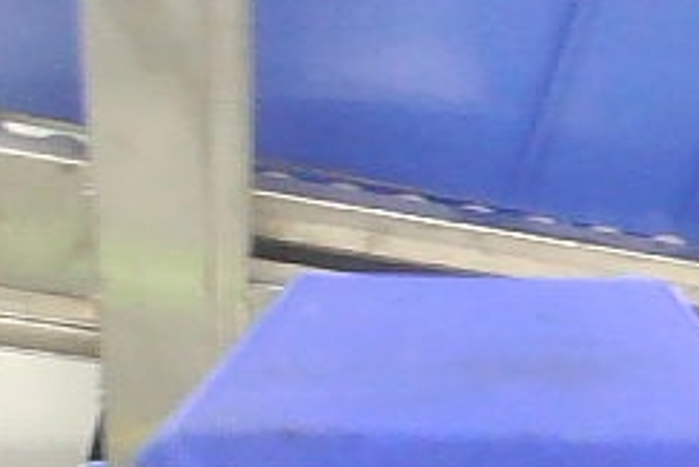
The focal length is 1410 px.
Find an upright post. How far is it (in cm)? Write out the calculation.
Location: (167, 73)
Endpoints: (86, 132), (249, 126)
Size in pixels = √((249 − 86)² + (132 − 126)²) = 163 px
Physical size ≈ 6.5 cm
Depth = focal length × physical size ÷ size in pixels = 1410 × 6.5 ÷ 163 = 56.2 cm
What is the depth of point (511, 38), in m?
0.695
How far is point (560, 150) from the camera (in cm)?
72.9
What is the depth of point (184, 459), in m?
0.084
